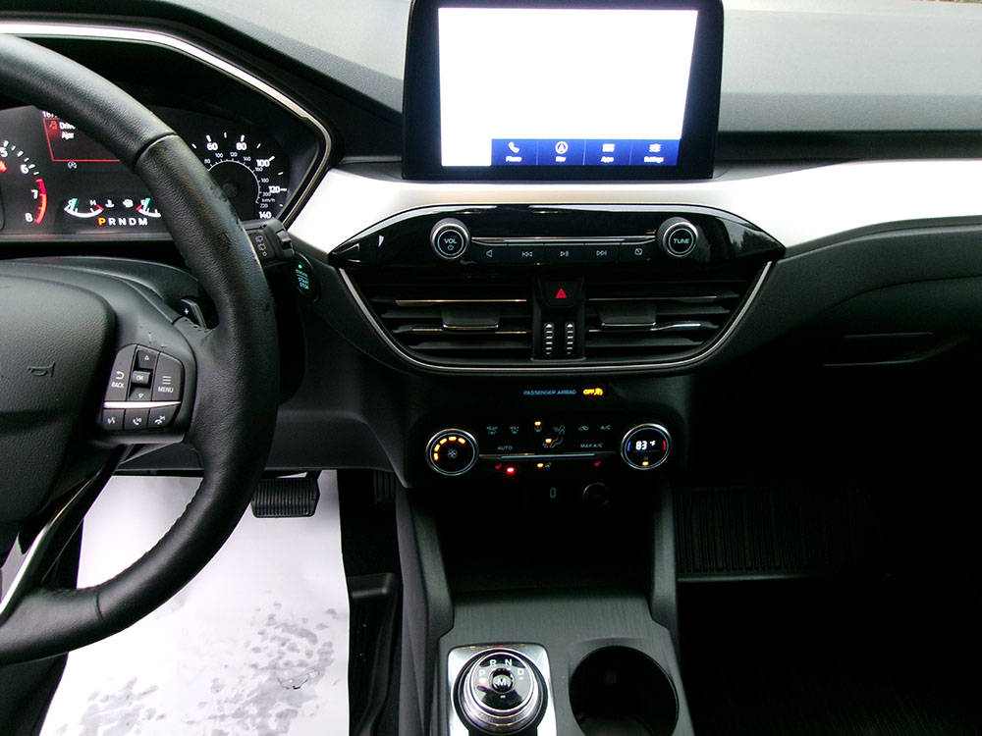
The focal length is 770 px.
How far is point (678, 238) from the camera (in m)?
0.557
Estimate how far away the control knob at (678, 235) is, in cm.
56.5
